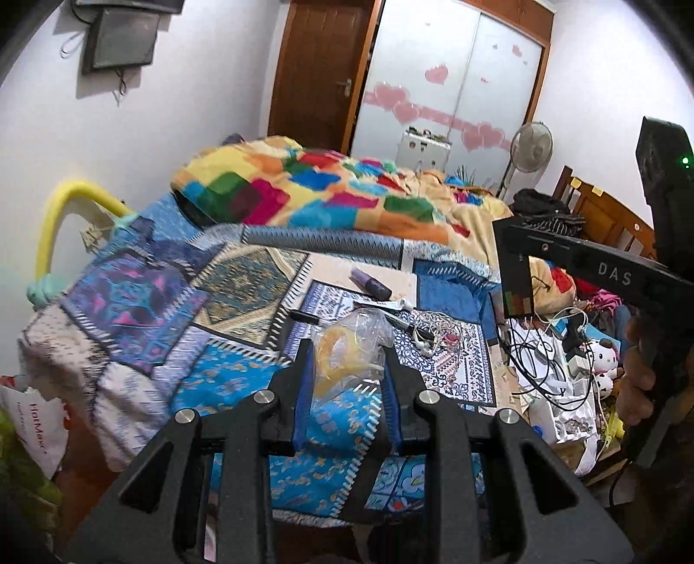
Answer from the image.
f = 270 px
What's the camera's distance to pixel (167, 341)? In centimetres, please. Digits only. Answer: 30.0
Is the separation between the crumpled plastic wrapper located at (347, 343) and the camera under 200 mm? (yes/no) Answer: yes
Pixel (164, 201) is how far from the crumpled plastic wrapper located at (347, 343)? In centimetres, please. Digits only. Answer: 73.5
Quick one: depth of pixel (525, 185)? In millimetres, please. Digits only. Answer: 1702
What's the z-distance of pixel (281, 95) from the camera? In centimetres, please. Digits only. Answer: 217.0
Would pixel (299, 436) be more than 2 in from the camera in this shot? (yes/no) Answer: yes
